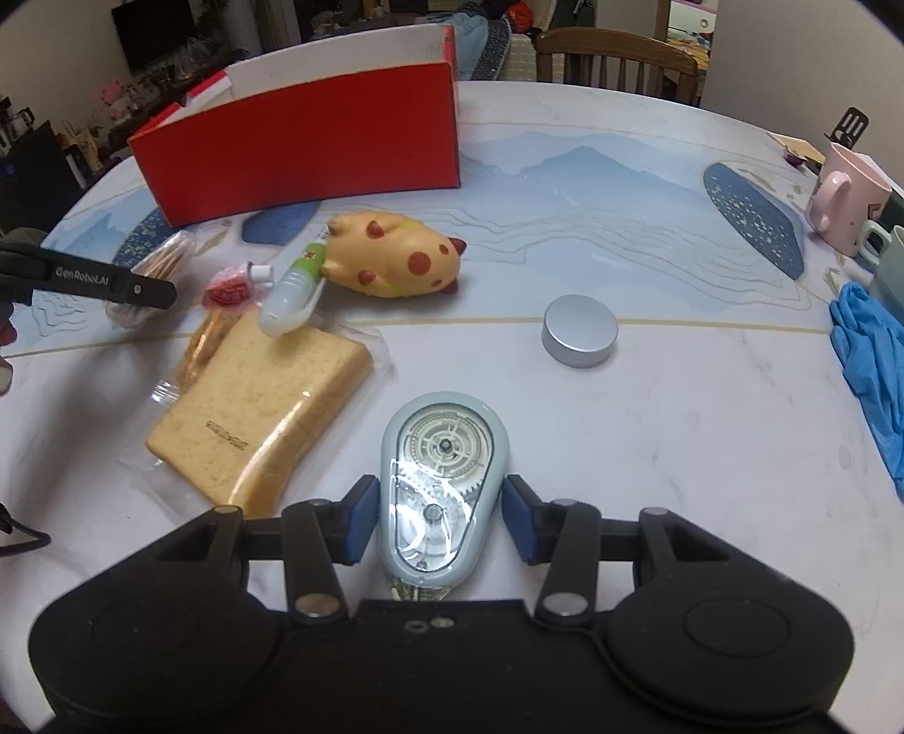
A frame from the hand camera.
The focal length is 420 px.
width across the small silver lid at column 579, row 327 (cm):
3.9
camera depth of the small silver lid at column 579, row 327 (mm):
207
